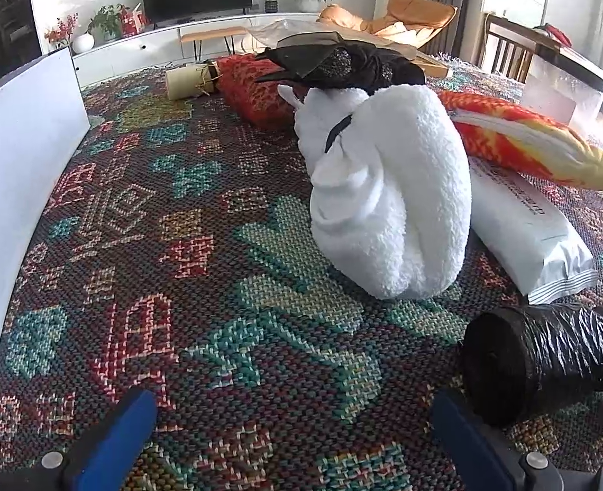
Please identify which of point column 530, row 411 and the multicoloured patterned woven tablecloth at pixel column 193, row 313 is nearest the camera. point column 530, row 411
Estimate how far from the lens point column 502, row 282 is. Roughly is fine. about 0.15 metres
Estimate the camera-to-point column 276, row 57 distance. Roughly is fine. about 0.14 metres
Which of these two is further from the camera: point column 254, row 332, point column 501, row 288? point column 501, row 288
